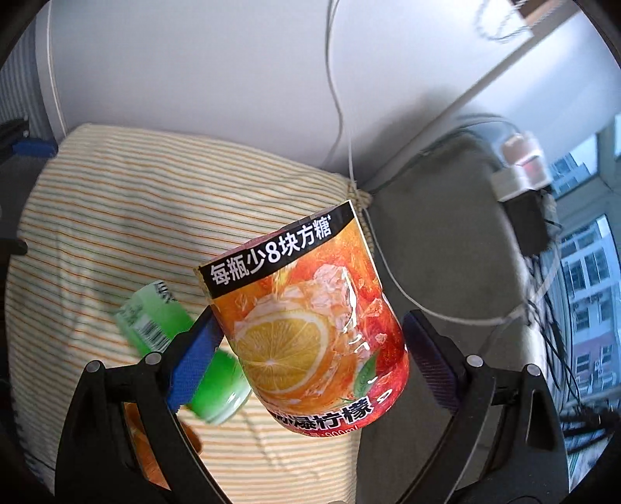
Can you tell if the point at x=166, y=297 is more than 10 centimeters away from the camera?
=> yes
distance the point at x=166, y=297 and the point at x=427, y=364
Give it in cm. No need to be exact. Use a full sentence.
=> Measured in 3D, the distance from the point at x=166, y=297 to the point at x=427, y=364 is 18 centimeters.
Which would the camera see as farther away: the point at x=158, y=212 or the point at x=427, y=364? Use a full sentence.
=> Of the point at x=158, y=212 and the point at x=427, y=364, the one sitting further away is the point at x=158, y=212.
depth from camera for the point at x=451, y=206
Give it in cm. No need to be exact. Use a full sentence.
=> The point at x=451, y=206 is at a depth of 25 centimeters.
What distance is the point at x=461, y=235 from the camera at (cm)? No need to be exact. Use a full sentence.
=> Along the camera's viewing axis, the point at x=461, y=235 is 23 centimeters out.
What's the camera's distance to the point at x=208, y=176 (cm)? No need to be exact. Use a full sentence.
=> The distance between the lens and the point at x=208, y=176 is 26 centimeters.
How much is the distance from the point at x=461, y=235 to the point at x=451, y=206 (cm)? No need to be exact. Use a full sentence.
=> Measured point to point, the point at x=461, y=235 and the point at x=451, y=206 are 4 centimeters apart.
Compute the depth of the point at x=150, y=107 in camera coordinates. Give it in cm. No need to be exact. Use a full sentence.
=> Relative to the camera, the point at x=150, y=107 sits at a depth of 25 centimeters.
